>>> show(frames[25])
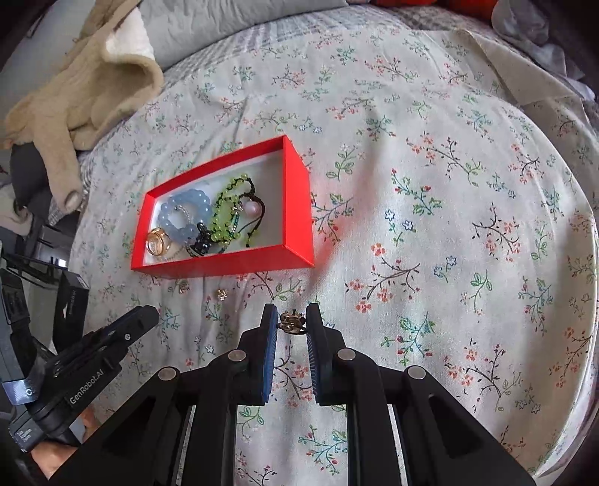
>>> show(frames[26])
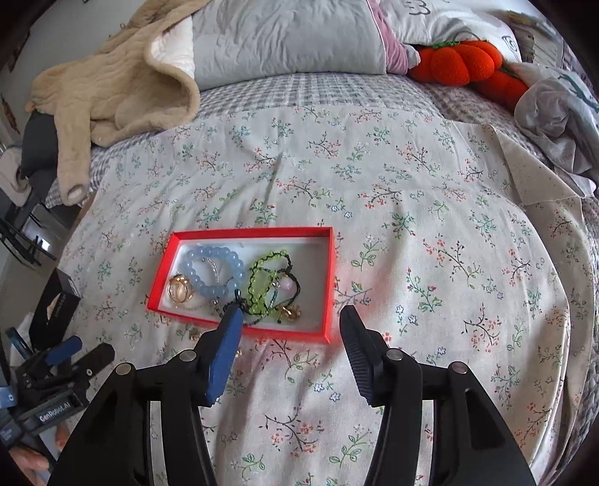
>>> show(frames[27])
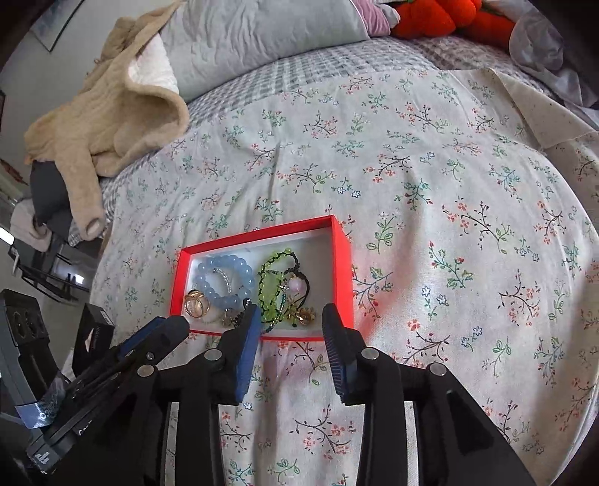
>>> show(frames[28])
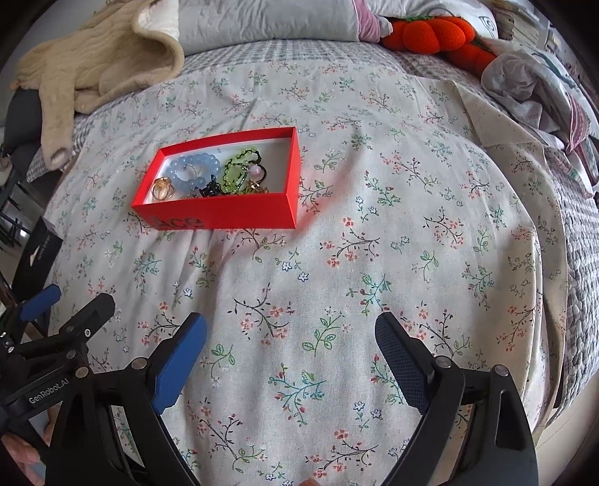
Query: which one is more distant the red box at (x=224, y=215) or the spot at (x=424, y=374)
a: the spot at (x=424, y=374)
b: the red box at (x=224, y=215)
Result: b
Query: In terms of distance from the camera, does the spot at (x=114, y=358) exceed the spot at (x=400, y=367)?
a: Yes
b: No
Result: a
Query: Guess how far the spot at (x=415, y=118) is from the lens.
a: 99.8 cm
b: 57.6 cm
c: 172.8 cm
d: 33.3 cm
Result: d
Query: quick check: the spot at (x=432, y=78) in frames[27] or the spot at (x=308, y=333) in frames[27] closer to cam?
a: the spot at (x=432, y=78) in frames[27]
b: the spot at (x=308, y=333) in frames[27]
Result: b
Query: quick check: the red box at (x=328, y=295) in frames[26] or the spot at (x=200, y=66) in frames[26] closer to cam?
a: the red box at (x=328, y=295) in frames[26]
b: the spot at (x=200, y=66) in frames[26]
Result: a
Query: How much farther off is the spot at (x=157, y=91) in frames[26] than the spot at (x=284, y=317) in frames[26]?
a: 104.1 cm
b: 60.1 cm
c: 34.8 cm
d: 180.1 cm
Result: c
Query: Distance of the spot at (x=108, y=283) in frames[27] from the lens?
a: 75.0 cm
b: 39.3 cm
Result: b
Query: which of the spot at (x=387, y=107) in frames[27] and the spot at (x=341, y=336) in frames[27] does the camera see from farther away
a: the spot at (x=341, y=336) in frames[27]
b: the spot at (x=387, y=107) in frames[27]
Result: b
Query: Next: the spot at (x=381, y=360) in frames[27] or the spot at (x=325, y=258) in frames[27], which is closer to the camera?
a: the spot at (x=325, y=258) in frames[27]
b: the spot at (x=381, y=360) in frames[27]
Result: b
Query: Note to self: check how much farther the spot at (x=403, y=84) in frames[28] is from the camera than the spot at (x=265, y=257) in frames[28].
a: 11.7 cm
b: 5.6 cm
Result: a
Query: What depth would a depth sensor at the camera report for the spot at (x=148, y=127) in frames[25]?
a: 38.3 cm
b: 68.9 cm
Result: a
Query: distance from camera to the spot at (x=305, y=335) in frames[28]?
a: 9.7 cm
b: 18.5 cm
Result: b
